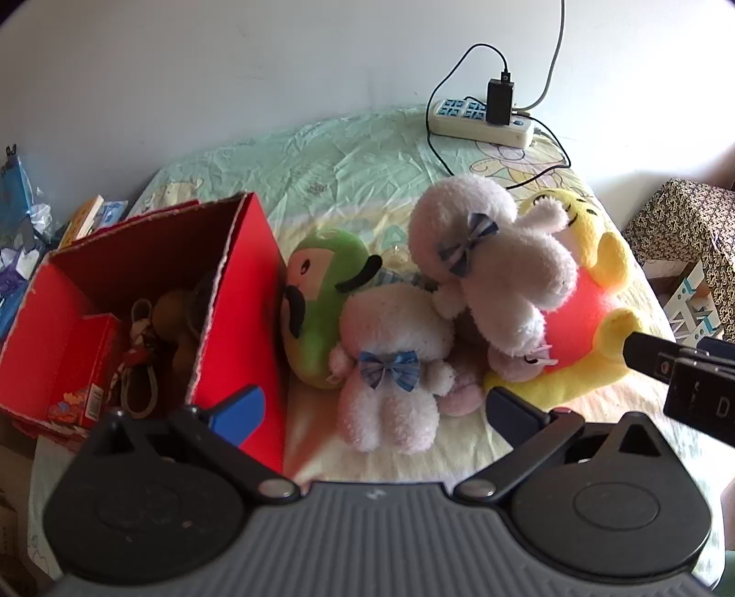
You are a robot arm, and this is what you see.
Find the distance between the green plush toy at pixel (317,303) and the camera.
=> 24.3 centimetres or so.
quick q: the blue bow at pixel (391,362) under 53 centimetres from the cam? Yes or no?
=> yes
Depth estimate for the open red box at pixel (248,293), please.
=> I'd estimate 21.8 centimetres.
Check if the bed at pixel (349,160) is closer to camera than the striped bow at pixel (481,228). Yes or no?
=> no
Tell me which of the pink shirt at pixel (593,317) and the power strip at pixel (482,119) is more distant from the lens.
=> The power strip, I'd say.
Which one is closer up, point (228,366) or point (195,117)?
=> Point (228,366) is nearer the lens.
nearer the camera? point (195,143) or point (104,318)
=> point (104,318)
